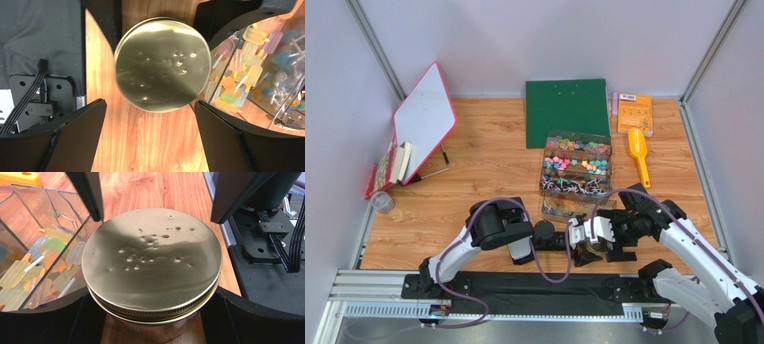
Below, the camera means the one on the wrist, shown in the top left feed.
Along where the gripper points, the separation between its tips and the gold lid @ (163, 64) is 12 mm.
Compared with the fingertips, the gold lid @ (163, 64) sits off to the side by 11 mm to the right.
